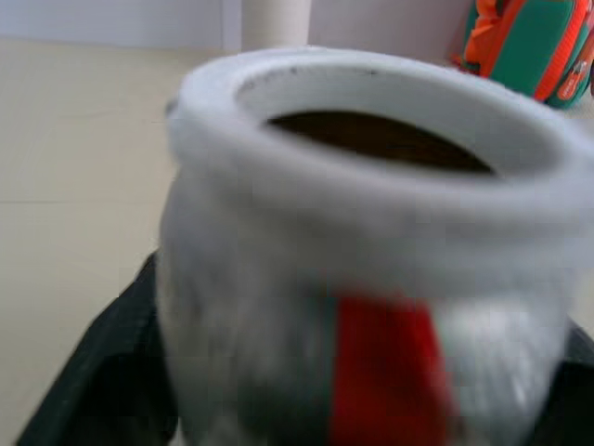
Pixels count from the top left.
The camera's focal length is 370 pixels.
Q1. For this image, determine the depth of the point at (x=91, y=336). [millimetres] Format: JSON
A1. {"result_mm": 62}

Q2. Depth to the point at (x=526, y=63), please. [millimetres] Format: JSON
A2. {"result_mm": 380}

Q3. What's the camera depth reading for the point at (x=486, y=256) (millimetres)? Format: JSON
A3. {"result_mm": 79}

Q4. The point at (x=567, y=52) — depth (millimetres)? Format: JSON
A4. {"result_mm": 369}

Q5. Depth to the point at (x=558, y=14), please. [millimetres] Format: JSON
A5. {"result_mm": 346}

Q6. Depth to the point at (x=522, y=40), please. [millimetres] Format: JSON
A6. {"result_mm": 372}

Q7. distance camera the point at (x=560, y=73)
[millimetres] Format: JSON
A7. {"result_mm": 384}

